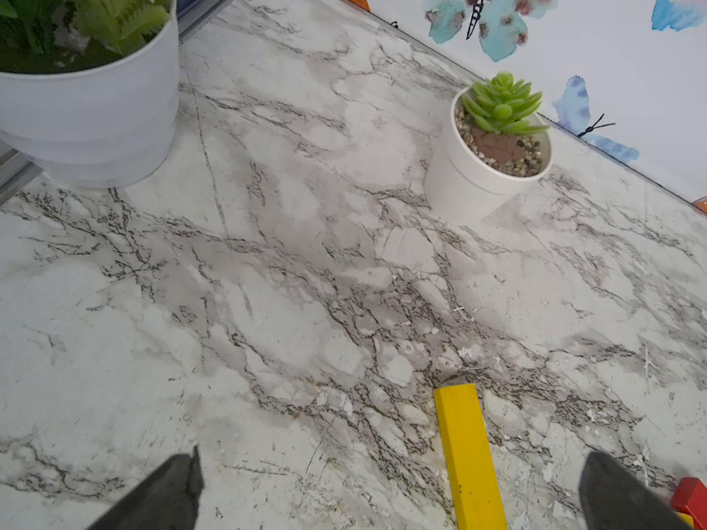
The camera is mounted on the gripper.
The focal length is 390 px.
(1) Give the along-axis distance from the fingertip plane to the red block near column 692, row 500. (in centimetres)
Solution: 12.5
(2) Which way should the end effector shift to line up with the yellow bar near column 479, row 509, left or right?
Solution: right
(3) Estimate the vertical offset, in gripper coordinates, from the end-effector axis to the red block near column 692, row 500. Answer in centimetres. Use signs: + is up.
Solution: -21.4
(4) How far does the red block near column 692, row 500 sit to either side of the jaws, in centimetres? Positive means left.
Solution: -24.2
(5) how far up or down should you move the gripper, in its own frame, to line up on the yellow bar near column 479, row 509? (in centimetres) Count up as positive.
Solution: -17.3
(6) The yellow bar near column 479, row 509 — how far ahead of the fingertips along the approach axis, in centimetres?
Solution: 9.4
